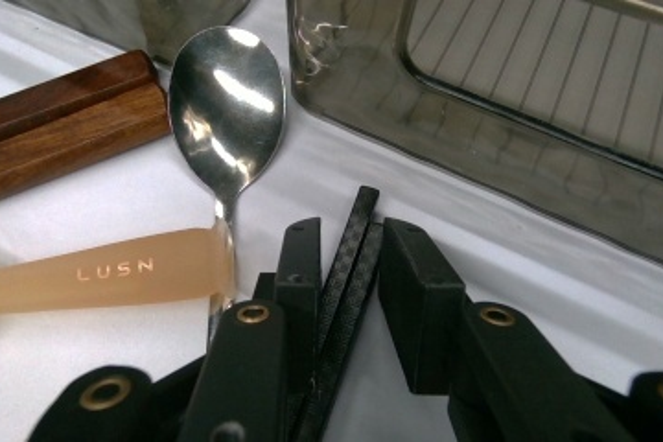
Printing this photo line by line beginning at the top, would the orange translucent handle marked LUSN located at 172,266 start printing later than the spoon located at 225,94?
Answer:
yes
Suppose a half-photo thumbnail must include the spoon located at 225,94. Which half, right or left, should it show?
Answer:
left
Suppose someone pokes the orange translucent handle marked LUSN located at 172,266 so it slides left in the picture; does it go toward the centre or away from the centre of the frame?
Answer:
away from the centre
When adding a border on one side to centre the orange translucent handle marked LUSN located at 172,266, which side is left without a border, right or left?
Answer:
right
